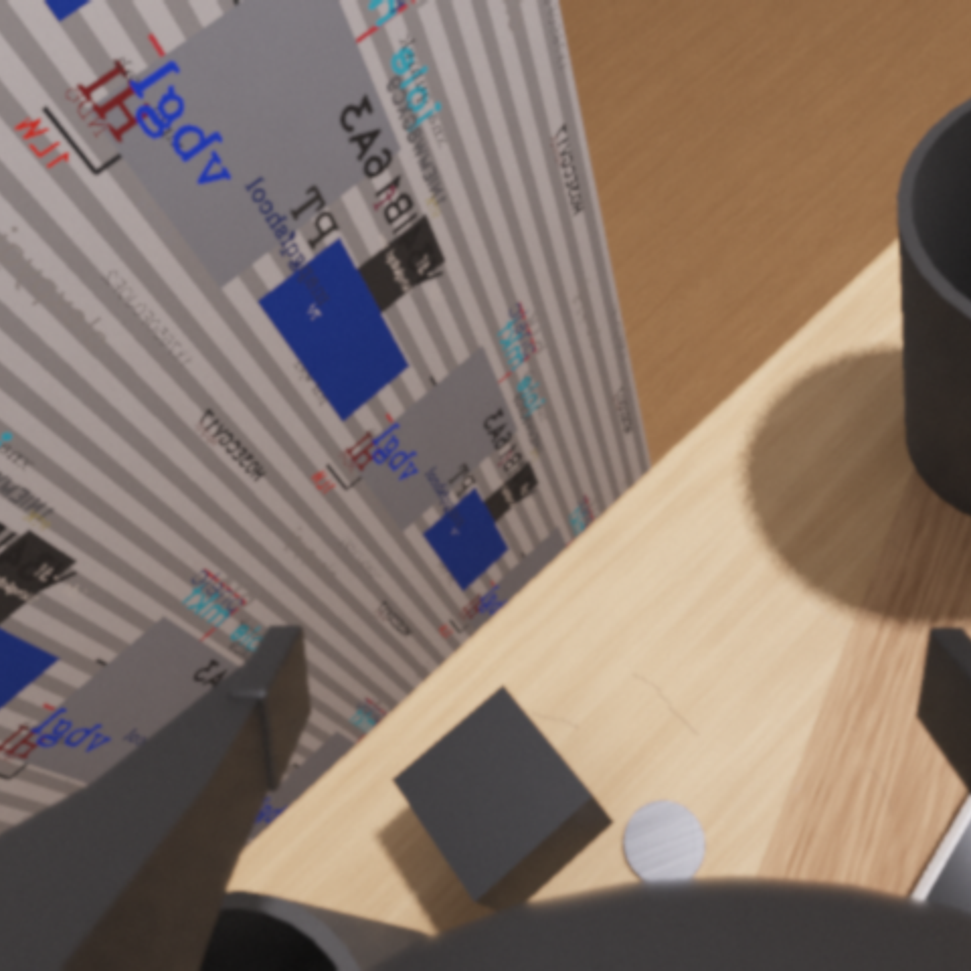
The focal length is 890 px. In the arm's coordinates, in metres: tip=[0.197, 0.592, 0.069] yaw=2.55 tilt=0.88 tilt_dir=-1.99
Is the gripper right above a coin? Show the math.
Coin: at (664, 842)
Spot straight below the gripper: (677, 820)
Error right in the image ≈ -0.004 m
Error up in the image ≈ -0.005 m
Image right, in the arm's axes = (cos(yaw), sin(yaw)) = (cos(2.55), sin(2.55)) = (-0.830, 0.558)
Image up, in the arm's axes = (-sin(yaw), cos(yaw)) = (-0.558, -0.830)
Move = error right × image right + error up × image up = -0.004 × (-0.830, 0.558) + (-0.005) × (-0.558, -0.830) = (0.006, 0.002) m
Target = tip + move = (0.197, 0.592) + (0.006, 0.002) = (0.203, 0.594) m
Distance to move = √(0.006² + 0.002²) = 0.006 m
Lined up (within 0.02 m)? 0.006 < 0.02, so yes
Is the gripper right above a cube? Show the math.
Cube: at (502, 804)
Spot straight below the gripper: (677, 820)
Error right in the image ≈ -0.038 m
Error up in the image ≈ -0.001 m
Image right, in the arm's axes = (cos(yaw), sin(yaw)) = (cos(2.55), sin(2.55)) = (-0.830, 0.558)
Image up, in the arm's axes = (-sin(yaw), cos(yaw)) = (-0.558, -0.830)
Move = error right × image right + error up × image up = -0.038 × (-0.830, 0.558) + (-0.001) × (-0.558, -0.830) = (0.032, -0.020) m
Target = tip + move = (0.197, 0.592) + (0.032, -0.020) = (0.229, 0.572) m
Distance to move = √(0.032² + (-0.020)²) = 0.038 m
Lined up (within 0.02 m)? 0.038 ≥ 0.02, so no
